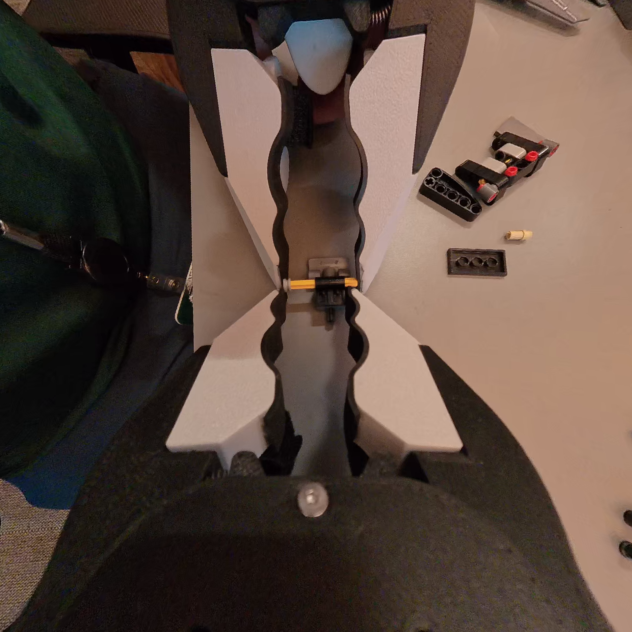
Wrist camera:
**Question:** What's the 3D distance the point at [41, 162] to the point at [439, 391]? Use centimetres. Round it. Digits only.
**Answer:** 21

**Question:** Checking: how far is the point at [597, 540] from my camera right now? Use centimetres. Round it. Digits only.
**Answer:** 13

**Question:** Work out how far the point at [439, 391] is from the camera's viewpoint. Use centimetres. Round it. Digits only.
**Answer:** 8

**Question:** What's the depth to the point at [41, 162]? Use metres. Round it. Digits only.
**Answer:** 0.14

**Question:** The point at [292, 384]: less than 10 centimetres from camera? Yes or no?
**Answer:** No.

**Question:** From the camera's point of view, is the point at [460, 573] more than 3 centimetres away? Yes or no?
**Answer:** Yes.

